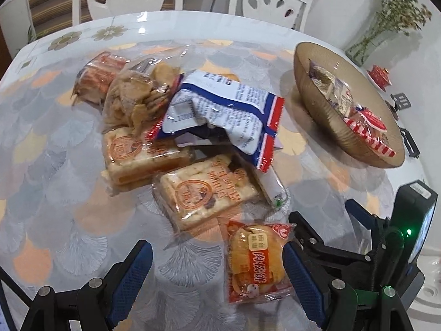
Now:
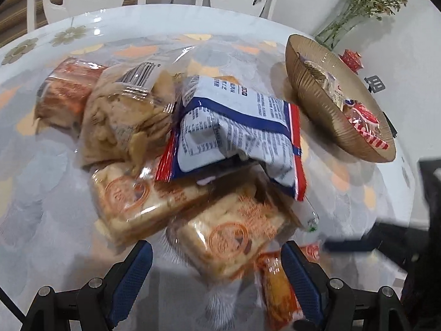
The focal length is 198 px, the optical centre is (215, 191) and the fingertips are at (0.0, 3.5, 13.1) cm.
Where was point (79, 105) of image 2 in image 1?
[107, 87]
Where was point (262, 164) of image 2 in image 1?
[225, 132]
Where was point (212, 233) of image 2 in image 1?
[180, 184]
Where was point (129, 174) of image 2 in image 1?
[131, 134]
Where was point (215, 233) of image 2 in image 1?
[183, 185]
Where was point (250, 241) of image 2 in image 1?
[213, 199]
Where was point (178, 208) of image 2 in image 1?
[160, 163]
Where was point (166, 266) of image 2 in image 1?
[146, 212]
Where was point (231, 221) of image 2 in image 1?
[200, 179]
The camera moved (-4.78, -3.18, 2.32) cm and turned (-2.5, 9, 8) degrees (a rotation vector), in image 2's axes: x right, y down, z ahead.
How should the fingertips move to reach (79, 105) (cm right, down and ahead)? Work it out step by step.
In image 1: (107, 87)
Lens distortion: too large to triangulate
Depth by eye ≈ 12.4 cm
Right of the camera ≈ -11.3 cm
Down from the camera ≈ -7.1 cm
From the fingertips = (right, down, depth) - fingertips = (-11.3, -7.1, 12.4) - (0.0, 3.5, 13.1) = (-11.3, -10.6, -0.7) cm
Between the fingers? no
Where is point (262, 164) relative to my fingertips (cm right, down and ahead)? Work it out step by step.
In image 1: (225, 132)
Lens distortion: small
Corrected for the turn = (225, 132) rotated by (2.5, -9, -8) degrees = (185, 123)
Parallax in x = 185 - 262 = -77 px
Pixels from centre = 185 - 215 = -30 px
Depth = (focal length · move right - pixels from centre · move ahead) / parallax = (198 · (-4.78) - (-30) · 2.32) / (-77) = (-946.44 - (-69.6)) / (-77) = -876.84 / (-77) = 11.4 cm
Right of the camera = (x - centre x) · depth / focal length = (262 - 215) · 11.4 / 198 = 2.7 cm
Down from the camera = (y - centre y) · depth / focal length = (164 - 191) · 11.4 / 198 = -1.6 cm
From the fingertips = (right, down, depth) - fingertips = (2.7, -1.6, 11.4) - (0.0, 3.5, 13.1) = (2.7, -5.1, -1.7) cm
Between the fingers? no
